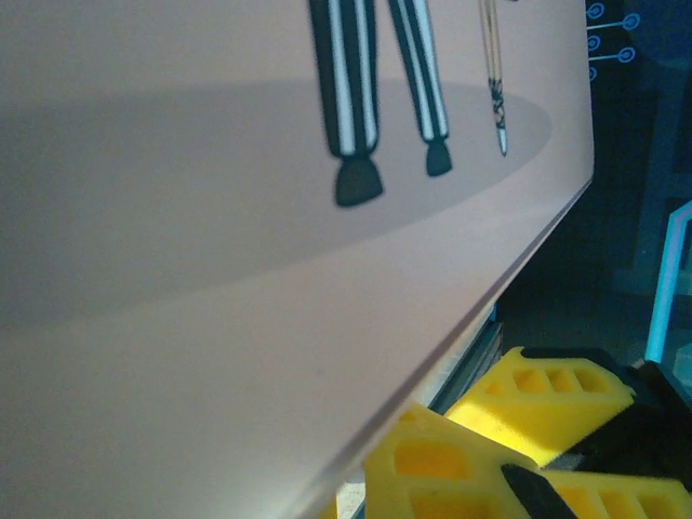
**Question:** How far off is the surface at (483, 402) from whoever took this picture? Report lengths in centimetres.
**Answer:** 14.2cm

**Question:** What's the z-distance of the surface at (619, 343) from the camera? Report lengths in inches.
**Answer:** 23.7in

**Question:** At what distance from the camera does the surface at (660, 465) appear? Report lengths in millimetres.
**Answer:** 148mm

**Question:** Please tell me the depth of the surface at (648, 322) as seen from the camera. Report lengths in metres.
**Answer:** 0.576m

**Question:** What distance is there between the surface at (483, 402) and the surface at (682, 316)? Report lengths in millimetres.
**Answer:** 576mm

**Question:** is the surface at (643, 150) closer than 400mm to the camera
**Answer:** no

